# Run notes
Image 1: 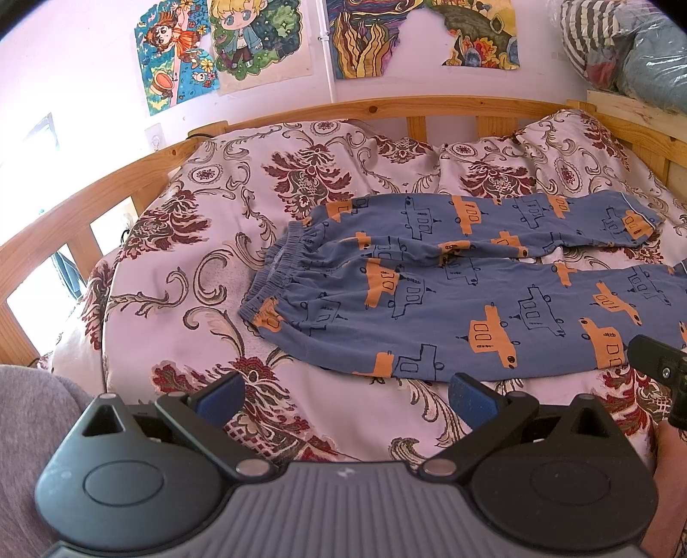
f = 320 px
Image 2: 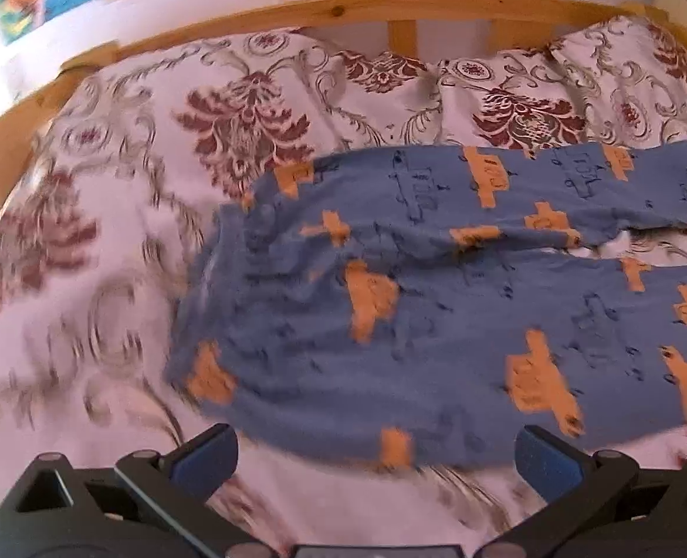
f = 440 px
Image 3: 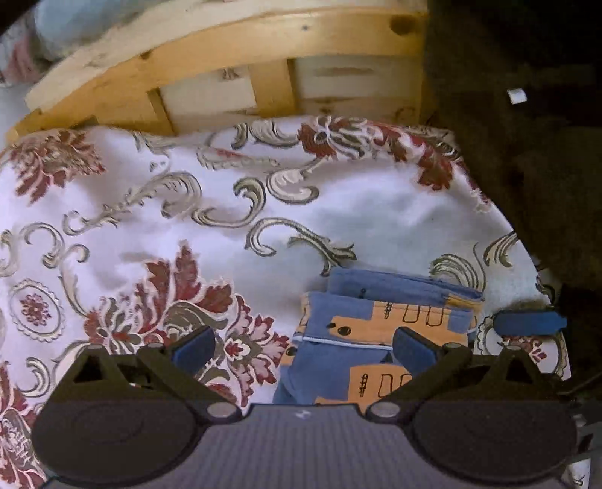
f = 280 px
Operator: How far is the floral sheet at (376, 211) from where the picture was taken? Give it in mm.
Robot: The floral sheet at (376, 211) sits 191 mm from the camera.
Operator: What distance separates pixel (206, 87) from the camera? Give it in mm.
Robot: From the viewpoint of this photo, pixel (206, 87) is 294 mm away.
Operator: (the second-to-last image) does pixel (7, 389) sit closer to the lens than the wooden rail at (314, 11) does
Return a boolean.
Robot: true
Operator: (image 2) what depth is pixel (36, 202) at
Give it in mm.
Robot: Pixel (36, 202) sits 328 mm from the camera.
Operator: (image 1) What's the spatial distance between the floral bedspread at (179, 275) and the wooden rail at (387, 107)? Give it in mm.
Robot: The actual distance between the floral bedspread at (179, 275) and the wooden rail at (387, 107) is close to 634 mm.
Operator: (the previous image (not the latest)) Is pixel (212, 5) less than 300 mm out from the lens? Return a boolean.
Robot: false
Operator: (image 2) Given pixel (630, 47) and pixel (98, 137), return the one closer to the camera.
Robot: For pixel (630, 47) versus pixel (98, 137), closer to the camera is pixel (98, 137).
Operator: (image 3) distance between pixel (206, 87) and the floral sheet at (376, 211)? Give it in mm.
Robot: The vector from pixel (206, 87) to the floral sheet at (376, 211) has a length of 278 mm.
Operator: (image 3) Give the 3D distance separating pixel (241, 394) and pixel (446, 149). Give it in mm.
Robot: Between pixel (241, 394) and pixel (446, 149), the distance is 234 mm.
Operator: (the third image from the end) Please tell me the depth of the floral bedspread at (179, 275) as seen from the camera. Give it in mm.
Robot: The image puts the floral bedspread at (179, 275) at a depth of 305 mm.
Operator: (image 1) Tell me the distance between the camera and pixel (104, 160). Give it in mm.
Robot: Pixel (104, 160) sits 754 mm from the camera.
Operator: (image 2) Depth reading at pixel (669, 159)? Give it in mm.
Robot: Relative to the camera, pixel (669, 159) sits at a depth of 428 mm.
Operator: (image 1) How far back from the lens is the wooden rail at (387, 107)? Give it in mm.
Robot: The range from the camera to the wooden rail at (387, 107) is 671 mm.
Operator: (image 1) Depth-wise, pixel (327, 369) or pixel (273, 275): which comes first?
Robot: Of pixel (327, 369) and pixel (273, 275), the shallower in depth is pixel (327, 369).
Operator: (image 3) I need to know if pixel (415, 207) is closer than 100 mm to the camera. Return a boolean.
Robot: false
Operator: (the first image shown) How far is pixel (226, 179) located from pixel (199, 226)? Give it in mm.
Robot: The distance separating pixel (226, 179) and pixel (199, 226) is roughly 157 mm.
